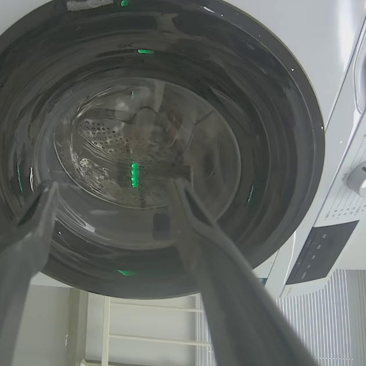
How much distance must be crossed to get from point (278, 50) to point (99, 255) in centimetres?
40.5

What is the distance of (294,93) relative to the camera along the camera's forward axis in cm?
35.2

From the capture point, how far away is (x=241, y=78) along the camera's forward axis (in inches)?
13.43

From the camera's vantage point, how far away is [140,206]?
0.52 m

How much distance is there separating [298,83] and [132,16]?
198mm

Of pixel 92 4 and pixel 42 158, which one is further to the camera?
pixel 42 158

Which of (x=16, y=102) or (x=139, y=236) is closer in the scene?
(x=16, y=102)

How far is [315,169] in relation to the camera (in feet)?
1.37

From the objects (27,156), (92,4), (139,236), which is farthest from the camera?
(139,236)

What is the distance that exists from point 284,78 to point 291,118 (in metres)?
0.05

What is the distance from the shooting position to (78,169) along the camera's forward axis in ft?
1.52

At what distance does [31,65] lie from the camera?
298mm

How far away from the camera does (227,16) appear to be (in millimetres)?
295

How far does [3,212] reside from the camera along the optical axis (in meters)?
0.41

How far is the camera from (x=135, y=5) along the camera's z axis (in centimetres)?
27.7

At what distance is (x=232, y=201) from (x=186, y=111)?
6.13 inches

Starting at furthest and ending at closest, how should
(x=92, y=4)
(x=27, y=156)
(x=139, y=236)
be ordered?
(x=139, y=236) > (x=27, y=156) > (x=92, y=4)

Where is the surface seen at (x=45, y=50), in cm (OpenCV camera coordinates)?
(-15.2, -14.9, 29.0)

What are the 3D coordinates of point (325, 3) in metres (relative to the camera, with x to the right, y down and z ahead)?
(0.157, -0.200, 0.341)

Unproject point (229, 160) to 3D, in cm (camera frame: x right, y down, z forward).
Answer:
(6.4, -3.3, 43.2)

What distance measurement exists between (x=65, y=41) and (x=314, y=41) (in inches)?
11.44

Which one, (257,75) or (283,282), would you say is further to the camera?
(283,282)

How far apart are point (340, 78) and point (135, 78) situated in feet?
0.85
